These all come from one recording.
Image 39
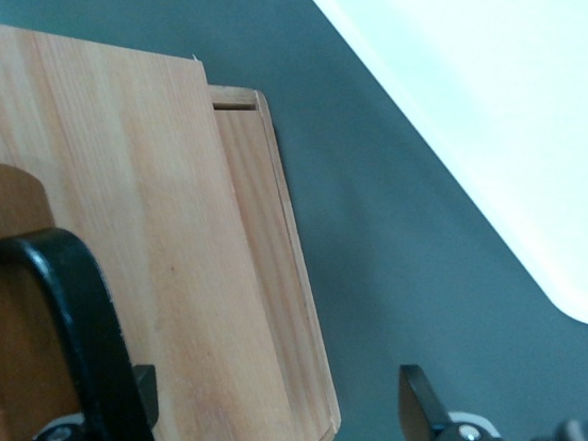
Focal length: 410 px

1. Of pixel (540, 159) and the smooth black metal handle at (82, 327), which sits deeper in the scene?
pixel (540, 159)
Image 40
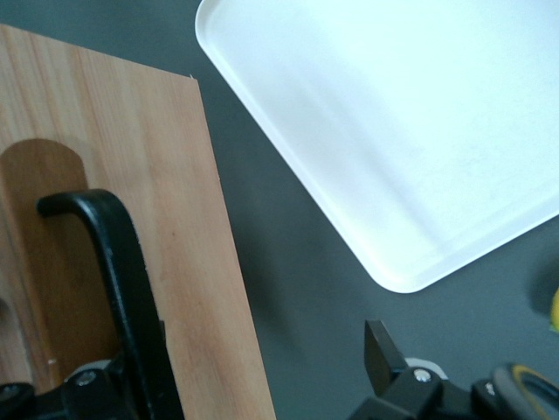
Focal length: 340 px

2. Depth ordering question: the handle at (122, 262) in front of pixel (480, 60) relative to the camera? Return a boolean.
True
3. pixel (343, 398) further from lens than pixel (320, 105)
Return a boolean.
True
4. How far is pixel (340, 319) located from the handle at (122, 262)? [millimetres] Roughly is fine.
303
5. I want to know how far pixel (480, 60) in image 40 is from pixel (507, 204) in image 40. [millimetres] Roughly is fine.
120
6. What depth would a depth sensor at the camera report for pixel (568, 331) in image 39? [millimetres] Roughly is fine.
284
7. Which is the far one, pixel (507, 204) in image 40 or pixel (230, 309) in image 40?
pixel (507, 204) in image 40
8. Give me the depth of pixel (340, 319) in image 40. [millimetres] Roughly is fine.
373
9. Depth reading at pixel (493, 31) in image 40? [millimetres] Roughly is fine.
264
